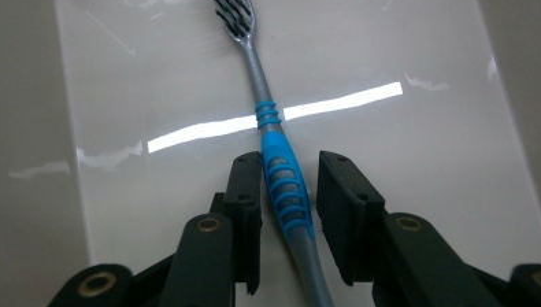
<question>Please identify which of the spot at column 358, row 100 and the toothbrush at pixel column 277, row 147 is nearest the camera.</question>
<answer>The toothbrush at pixel column 277, row 147 is nearer the lens.</answer>
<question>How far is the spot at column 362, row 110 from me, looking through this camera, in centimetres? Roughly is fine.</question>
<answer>Its depth is about 12 cm.</answer>
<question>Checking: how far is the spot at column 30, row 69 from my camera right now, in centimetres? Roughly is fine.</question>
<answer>Maybe 10 cm.</answer>
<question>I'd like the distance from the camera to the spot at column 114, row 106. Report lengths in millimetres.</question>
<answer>120 mm.</answer>
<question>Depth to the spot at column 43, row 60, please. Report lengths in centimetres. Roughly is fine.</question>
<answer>Somewhere near 11 cm.</answer>
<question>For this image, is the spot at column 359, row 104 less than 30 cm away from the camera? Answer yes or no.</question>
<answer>yes</answer>
